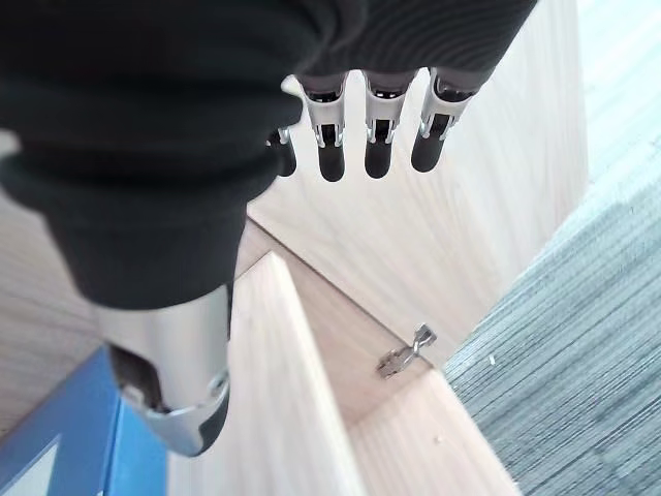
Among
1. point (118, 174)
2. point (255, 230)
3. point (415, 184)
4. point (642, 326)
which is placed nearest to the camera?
point (118, 174)

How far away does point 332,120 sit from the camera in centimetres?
15.1

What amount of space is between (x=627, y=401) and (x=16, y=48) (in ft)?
3.524

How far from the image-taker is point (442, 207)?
0.396 metres

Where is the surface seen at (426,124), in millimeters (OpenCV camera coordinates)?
(51, -64, 150)

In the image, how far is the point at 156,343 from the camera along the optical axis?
0.068m

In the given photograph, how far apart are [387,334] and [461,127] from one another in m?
0.274

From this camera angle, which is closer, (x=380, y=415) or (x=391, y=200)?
(x=391, y=200)

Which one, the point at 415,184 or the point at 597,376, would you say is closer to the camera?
the point at 415,184

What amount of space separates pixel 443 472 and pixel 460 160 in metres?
0.408

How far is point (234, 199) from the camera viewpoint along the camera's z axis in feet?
0.196

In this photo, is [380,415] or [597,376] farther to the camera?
[597,376]

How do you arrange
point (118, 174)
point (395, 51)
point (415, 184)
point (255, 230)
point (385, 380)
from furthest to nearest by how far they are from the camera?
1. point (385, 380)
2. point (415, 184)
3. point (255, 230)
4. point (395, 51)
5. point (118, 174)

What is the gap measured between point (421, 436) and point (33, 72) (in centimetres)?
56.6

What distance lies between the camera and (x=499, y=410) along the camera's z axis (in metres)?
0.813

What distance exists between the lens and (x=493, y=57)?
0.280 feet

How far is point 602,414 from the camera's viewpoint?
0.745 metres

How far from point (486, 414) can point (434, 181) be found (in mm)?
718

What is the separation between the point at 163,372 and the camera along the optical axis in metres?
0.071

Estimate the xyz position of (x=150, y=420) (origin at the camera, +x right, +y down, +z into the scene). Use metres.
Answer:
(-0.039, 0.037, 0.078)

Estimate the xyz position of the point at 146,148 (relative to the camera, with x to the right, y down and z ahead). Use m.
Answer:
(-0.025, -0.017, 0.048)

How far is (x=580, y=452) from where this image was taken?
74.6 centimetres

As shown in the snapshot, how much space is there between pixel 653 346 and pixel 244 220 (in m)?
1.048
